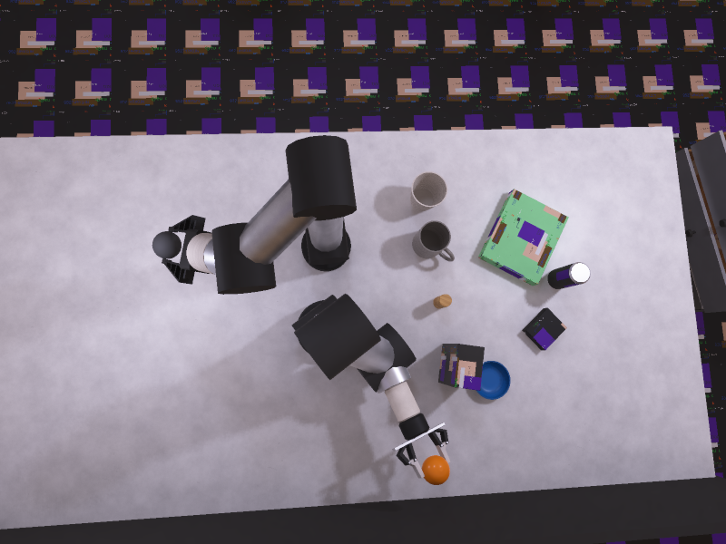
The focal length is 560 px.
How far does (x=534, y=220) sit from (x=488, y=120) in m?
1.210

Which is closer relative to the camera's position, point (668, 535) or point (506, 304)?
point (668, 535)

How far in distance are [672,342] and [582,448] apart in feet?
1.217

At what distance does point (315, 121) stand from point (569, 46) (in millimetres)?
1236

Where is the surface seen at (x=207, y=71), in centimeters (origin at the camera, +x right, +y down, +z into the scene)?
(-67.8, -87.6, 242.5)

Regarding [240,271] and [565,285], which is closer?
[240,271]

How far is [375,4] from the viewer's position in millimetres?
2528

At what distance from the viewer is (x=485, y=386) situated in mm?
1396

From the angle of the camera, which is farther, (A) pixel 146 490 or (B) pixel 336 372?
(A) pixel 146 490

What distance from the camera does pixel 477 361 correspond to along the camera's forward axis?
1.244m

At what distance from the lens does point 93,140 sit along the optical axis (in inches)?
55.23

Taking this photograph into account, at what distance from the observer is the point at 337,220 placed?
986mm

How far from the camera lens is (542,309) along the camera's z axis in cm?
143.6

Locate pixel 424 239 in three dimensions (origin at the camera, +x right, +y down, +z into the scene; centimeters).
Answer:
(15.8, -8.3, 143.3)

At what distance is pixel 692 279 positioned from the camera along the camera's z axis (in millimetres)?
2166

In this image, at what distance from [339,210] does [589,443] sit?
38.95 inches

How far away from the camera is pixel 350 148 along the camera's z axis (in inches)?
57.22
